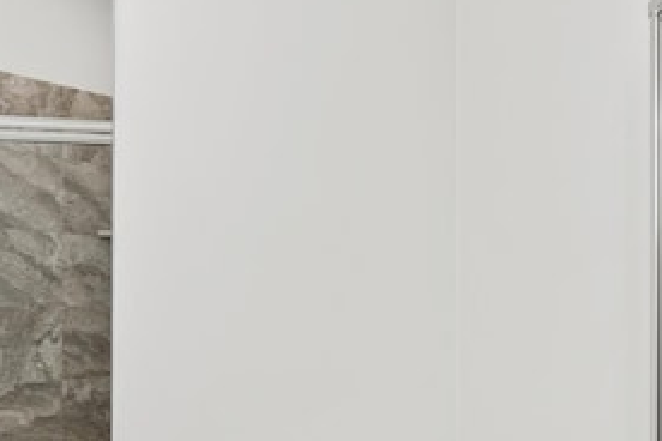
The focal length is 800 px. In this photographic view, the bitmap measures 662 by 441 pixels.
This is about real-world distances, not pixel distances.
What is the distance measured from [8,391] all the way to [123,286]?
0.92ft

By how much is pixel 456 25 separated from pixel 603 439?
52.1 inches

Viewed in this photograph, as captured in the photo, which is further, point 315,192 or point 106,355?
point 315,192

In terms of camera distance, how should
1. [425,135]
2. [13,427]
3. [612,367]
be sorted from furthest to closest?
[425,135], [612,367], [13,427]

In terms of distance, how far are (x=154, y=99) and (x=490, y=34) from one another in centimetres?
108

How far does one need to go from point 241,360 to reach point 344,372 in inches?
12.7

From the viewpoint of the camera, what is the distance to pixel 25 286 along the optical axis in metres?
1.60

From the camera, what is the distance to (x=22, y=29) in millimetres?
1638

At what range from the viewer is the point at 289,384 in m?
1.95

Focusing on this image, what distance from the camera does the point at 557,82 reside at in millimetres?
2209

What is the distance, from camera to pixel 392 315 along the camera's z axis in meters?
2.21

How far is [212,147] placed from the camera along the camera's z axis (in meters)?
1.87

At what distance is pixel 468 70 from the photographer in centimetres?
245

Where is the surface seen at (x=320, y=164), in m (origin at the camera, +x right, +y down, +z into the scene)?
(-0.02, -0.14, 2.08)

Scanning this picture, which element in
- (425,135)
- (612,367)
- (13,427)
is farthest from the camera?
(425,135)

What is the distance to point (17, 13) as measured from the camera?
64.3 inches

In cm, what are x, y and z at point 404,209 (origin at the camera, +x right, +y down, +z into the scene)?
(21, -3, 228)

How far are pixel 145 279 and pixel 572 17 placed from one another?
1.33 metres

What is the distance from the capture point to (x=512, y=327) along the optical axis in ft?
7.37

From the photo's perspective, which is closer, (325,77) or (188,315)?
(188,315)

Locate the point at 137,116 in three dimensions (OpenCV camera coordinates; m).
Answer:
(-0.37, -0.20, 1.75)

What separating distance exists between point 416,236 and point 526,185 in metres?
0.35
